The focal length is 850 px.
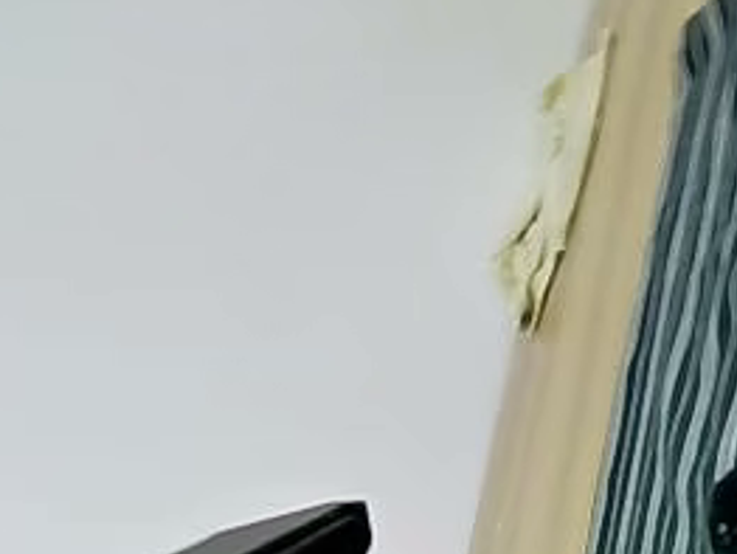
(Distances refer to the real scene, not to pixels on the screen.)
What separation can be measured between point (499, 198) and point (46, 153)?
0.328m

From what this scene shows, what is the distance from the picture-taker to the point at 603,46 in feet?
2.060

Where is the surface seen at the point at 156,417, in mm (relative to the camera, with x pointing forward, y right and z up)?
(665, -150, -104)

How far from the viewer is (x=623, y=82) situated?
541mm

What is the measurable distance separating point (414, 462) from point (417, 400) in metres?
0.049

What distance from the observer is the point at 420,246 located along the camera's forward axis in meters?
0.707

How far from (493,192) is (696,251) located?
0.392m

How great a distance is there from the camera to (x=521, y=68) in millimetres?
744

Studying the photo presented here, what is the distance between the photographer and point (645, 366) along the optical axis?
34.1 cm

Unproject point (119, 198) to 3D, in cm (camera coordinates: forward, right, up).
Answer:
(70.6, -17.4, 5.2)

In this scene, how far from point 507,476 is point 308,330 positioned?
211 mm

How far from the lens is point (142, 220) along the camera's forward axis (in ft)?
2.303

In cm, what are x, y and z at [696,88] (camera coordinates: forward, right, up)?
(39.9, 15.3, 9.1)

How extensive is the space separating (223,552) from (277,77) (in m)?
0.683

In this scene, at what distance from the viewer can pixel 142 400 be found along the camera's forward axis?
66.7 centimetres

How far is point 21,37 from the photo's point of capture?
73.7 centimetres

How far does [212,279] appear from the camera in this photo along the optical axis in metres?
0.693
